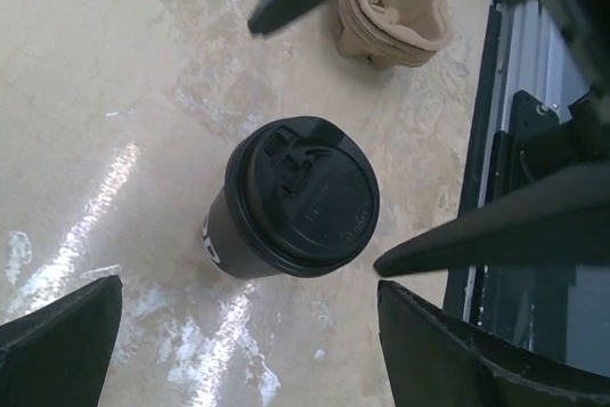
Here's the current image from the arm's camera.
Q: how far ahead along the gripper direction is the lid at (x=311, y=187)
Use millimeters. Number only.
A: 87
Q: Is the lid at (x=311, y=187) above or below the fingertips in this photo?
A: above
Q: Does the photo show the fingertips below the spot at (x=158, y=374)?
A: no
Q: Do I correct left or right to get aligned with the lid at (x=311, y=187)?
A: right
